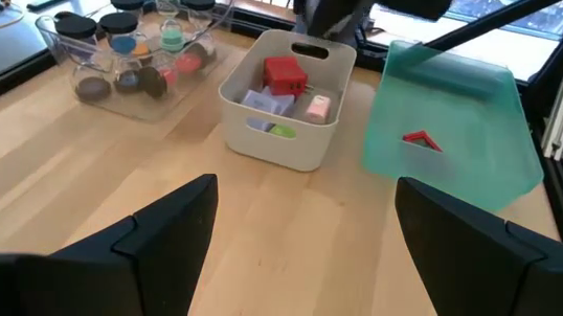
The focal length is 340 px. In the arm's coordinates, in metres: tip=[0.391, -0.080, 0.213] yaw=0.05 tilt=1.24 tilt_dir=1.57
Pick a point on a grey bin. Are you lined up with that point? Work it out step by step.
Grey bin: pixel (289, 107)
Where the gripper would land, going straight down: below the image
Gap right in the image ~ 0.035 m
Gap up in the image ~ 0.314 m
Image right, in the arm's axes = (cos(yaw), sin(yaw)) = (cos(0.05), sin(0.05)) = (0.999, 0.050)
Image up, in the arm's axes = (-sin(yaw), cos(yaw)) = (-0.050, 0.999)
Move = gap right * image right + gap up * image up = 0.035 * (0.999, 0.050) + 0.314 * (-0.050, 0.999) = (0.019, 0.315) m
Target = tip + move = (0.391, -0.080) + (0.019, 0.315) = (0.410, 0.235) m
Distance to move = sqrt(0.019**2 + 0.315**2) = 0.316 m
Lined up (within 0.02 m)? 0.316 >= 0.02, so no
